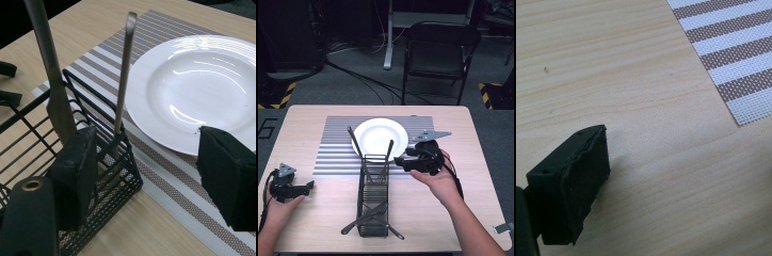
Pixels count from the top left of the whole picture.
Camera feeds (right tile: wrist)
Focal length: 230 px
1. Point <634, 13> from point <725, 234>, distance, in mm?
143 millimeters
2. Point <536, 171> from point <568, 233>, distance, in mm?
19 millimeters
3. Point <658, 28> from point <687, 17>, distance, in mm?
21 millimeters
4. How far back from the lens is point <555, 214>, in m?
0.064 meters
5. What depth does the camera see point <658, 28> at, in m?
0.148 meters
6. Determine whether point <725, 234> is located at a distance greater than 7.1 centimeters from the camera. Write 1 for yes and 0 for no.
1
